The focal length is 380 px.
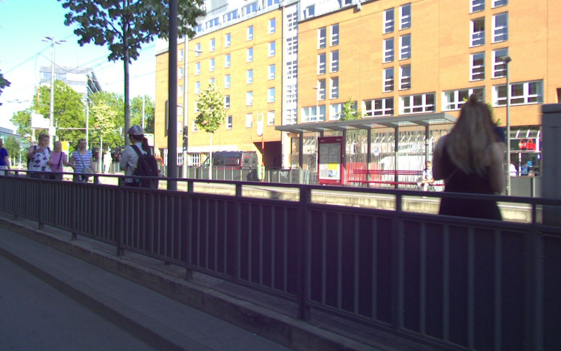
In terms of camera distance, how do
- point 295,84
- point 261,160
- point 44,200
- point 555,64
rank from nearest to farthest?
point 44,200
point 261,160
point 555,64
point 295,84

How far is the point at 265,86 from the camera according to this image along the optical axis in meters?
46.8

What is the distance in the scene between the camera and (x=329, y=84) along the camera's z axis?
4061 cm

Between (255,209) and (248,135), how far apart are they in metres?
37.4

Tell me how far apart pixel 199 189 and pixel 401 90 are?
24219 millimetres

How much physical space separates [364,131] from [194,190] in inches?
329

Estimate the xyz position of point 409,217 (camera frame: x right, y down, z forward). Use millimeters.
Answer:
(3587, 1122, 10770)

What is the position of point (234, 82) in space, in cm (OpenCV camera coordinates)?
(-612, -1201, 5055)

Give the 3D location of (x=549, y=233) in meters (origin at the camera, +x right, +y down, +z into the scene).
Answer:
(5.86, 1.21, 8.48)

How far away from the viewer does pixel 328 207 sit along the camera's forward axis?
1264 centimetres

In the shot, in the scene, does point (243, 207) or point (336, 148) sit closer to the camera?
point (243, 207)

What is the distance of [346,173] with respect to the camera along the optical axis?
54.8 ft

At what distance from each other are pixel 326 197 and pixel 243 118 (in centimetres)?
3732

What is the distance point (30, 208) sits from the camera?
6.80 meters

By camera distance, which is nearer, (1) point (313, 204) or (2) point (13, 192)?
(2) point (13, 192)

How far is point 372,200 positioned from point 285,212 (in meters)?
2.91

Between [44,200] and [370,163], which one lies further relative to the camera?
[370,163]

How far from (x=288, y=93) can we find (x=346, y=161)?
29.5 meters

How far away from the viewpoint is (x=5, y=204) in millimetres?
7788

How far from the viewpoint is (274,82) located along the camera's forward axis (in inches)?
1801

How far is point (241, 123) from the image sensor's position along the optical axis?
4977 cm

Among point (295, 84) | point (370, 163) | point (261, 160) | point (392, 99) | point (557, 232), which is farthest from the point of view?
point (295, 84)

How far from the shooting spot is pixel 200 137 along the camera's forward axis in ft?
182
